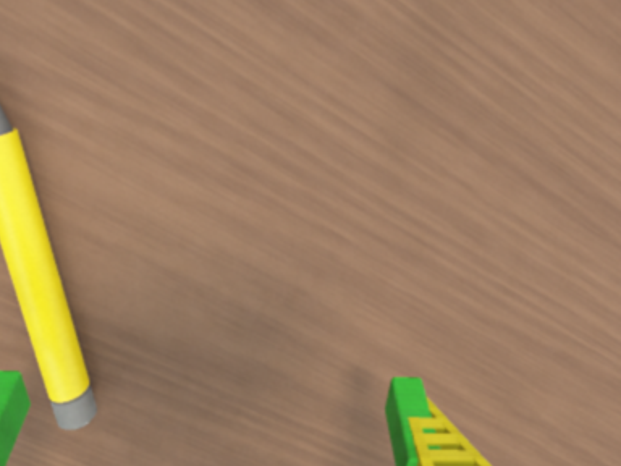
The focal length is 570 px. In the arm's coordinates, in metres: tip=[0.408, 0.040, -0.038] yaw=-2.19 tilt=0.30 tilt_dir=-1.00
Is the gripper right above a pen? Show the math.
Pen: at (28, 253)
Where the gripper would land: (206, 326)
Offset right in the image: about -0.037 m
Offset up in the image: about 0.025 m
Image right, in the arm's axes = (cos(yaw), sin(yaw)) = (cos(-2.19), sin(-2.19)) = (-0.580, -0.814)
Image up, in the arm's axes = (-sin(yaw), cos(yaw)) = (0.814, -0.580)
Move = offset right * image right + offset up * image up = -0.037 * (-0.580, -0.814) + 0.025 * (0.814, -0.580) = (0.042, 0.016) m
Target = tip + move = (0.408, 0.040) + (0.042, 0.016) = (0.450, 0.056) m
Length of the move = sqrt(0.042^2 + 0.016^2) = 0.045 m
Lined up (within 0.02 m)? 0.045 >= 0.02, so no
